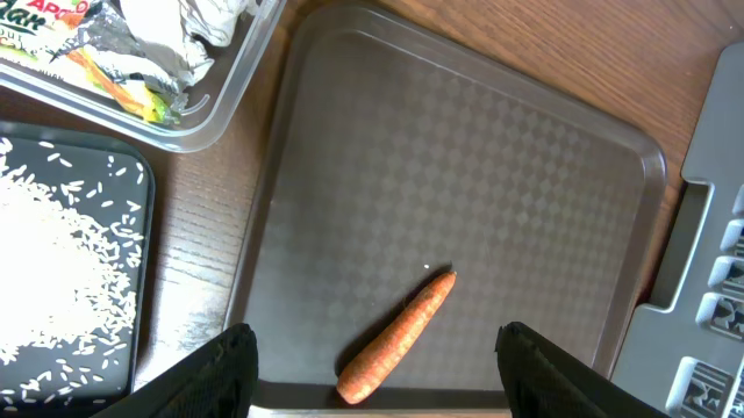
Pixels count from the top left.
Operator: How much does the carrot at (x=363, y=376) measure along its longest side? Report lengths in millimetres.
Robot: The longest visible dimension of the carrot at (x=363, y=376) is 126 millimetres.
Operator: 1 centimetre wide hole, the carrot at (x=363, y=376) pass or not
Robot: no
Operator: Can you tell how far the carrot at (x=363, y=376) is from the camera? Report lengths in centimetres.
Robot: In this image, the depth of the carrot at (x=363, y=376) is roughly 28.6 centimetres.
